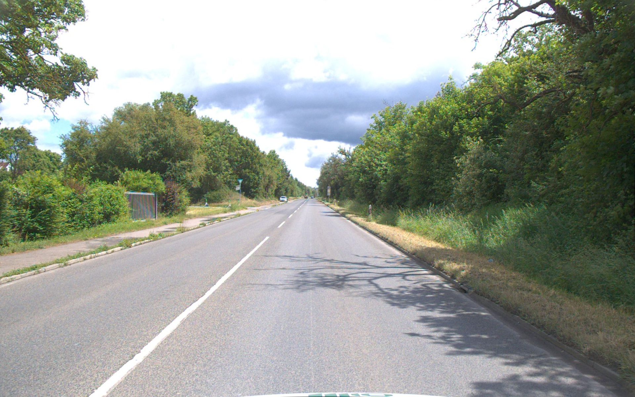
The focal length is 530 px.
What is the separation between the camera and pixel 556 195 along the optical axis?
1709cm

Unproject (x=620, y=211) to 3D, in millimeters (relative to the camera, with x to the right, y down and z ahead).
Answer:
(6301, 329, 11291)

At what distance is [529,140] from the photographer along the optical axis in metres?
20.1

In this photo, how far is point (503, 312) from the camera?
24.1 feet

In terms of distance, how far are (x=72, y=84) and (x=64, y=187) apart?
568 centimetres

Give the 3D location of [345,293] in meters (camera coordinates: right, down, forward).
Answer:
(0.36, 1.49, 8.50)

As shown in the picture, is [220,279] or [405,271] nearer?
[220,279]

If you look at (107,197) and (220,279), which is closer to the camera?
(220,279)

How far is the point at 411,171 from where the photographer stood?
113 feet

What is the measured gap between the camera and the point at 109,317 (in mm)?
6977

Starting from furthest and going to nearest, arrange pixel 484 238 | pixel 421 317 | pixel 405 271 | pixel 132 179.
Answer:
pixel 132 179 > pixel 484 238 > pixel 405 271 > pixel 421 317

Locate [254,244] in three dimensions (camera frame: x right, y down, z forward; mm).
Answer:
(-2174, 1497, 16985)

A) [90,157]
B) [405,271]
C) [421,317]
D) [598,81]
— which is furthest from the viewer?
[90,157]

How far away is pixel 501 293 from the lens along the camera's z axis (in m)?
7.77

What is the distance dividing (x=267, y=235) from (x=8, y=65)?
1026cm

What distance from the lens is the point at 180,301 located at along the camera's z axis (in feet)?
26.0

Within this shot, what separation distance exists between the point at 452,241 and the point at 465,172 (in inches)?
327

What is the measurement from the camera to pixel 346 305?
24.9 feet

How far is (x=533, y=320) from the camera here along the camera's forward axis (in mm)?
6417

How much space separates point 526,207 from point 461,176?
22.2 ft

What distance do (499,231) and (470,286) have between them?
27.7ft

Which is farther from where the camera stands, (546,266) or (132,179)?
(132,179)

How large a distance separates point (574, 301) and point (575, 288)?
2.01m
